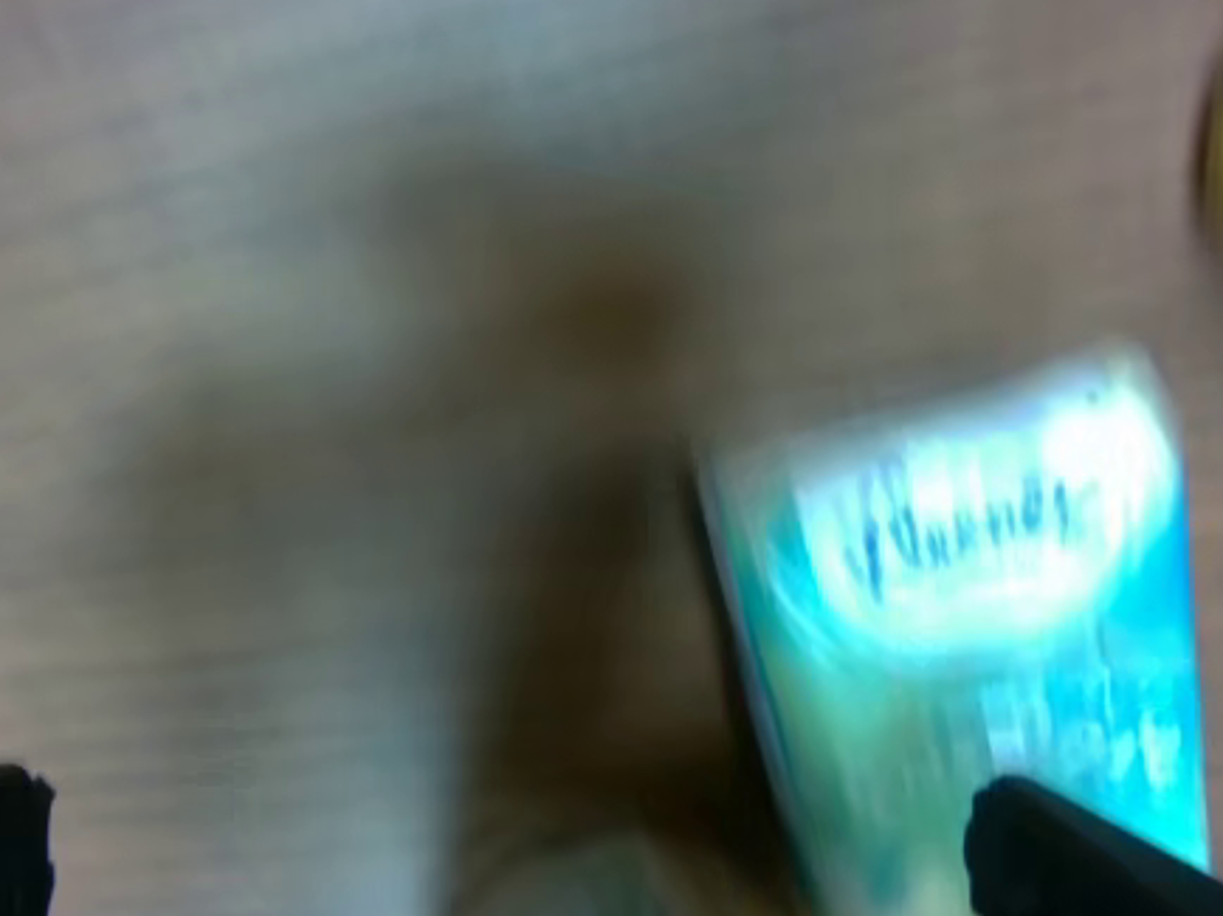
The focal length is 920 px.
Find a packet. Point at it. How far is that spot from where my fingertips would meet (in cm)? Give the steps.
Where the fingertips would meet: pixel (531, 819), depth ~ 9.5 cm
Packet: pixel (951, 539), depth ~ 10.9 cm
Forward = object depth - fingertip depth = 10.9 - 9.5 = 1.4 cm
Right of the fingertips ~ 5.0 cm
Down from the fingertips ~ -2.8 cm
Distance = sqrt(forward**2 + right**2 + down**2) = sqrt(1.4**2 + 5.0**2 + (-2.8)**2) = 5.9 cm
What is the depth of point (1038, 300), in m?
0.13
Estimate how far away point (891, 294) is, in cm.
12.6
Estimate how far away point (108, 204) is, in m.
0.12
